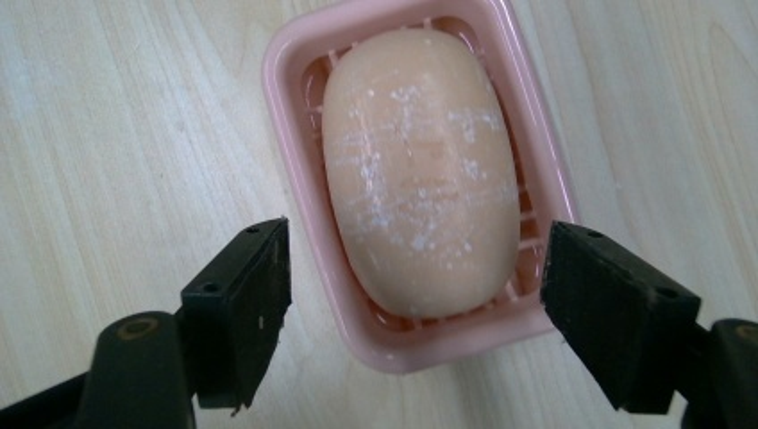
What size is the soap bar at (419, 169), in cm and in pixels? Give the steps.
Physical size: about 9.0 cm
Opposite edges: (393, 31), (447, 315)
Size in the image = sqrt((447 - 393)^2 + (315 - 31)^2) = 289 px
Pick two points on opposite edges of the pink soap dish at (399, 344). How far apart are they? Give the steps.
Physical size: about 8.4 cm
Opposite edges: (301, 211), (554, 133)
Size in the image = sqrt((554 - 301)^2 + (211 - 133)^2) = 265 px
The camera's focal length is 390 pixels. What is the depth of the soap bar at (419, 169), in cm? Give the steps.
Distance = focal length * physical size / size in the image = 390 * 9.0 / 289 = 12.1 cm
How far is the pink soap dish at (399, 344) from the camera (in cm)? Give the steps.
Distance = focal length * physical size / size in the image = 390 * 8.4 / 265 = 12.4 cm
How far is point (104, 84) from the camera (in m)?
0.162
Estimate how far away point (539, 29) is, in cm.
15.2
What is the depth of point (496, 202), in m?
0.114
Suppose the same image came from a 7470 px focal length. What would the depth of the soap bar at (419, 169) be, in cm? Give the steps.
Distance = focal length * physical size / size in the image = 7470 * 9.0 / 289 = 232.6 cm
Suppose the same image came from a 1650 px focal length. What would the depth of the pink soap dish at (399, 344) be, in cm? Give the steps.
Distance = focal length * physical size / size in the image = 1650 * 8.4 / 265 = 52.3 cm
